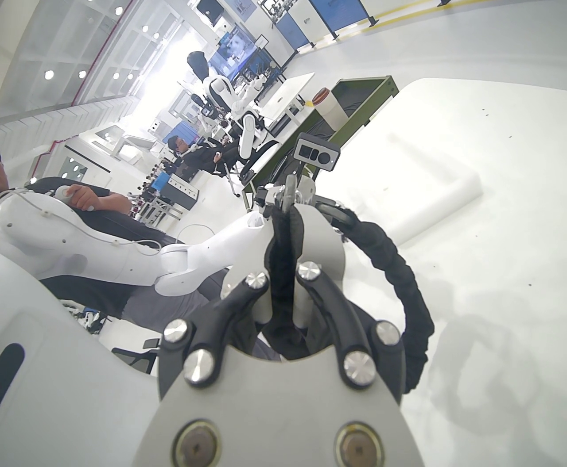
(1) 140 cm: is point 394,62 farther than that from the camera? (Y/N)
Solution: Y
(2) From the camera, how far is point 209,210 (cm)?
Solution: 376.0 cm
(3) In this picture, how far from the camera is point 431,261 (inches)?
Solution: 13.1 in
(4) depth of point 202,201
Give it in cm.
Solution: 432.4 cm
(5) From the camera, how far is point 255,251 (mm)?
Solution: 101 mm
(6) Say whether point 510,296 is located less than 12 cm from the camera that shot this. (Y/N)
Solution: N
